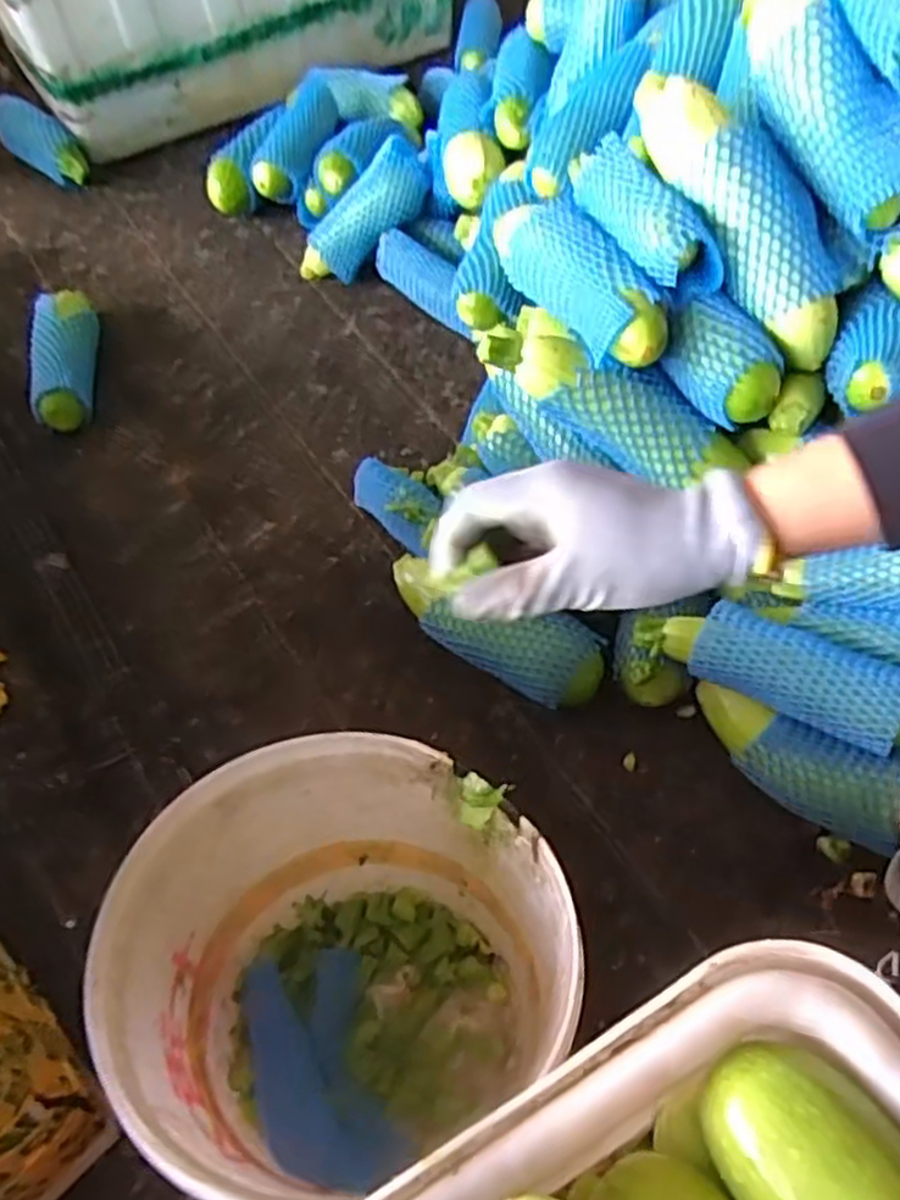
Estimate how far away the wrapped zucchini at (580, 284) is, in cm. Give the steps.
Edges: (506, 212), (662, 354)
Actual span ~ 18.1 cm
Span in the image = sqrt((662 - 506)**2 + (354 - 212)**2) = 211 px
Focal length ~ 880 px
Distance = focal length * actual span / span in the image = 880 * 18.1 / 211 = 75.5 cm
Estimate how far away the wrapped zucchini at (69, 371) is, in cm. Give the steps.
Edges: (68, 290), (56, 433)
Actual span ~ 16.6 cm
Span in the image = sqrt((68 - 56)**2 + (433 - 290)**2) = 144 px
Distance = focal length * actual span / span in the image = 880 * 16.6 / 144 = 101.4 cm
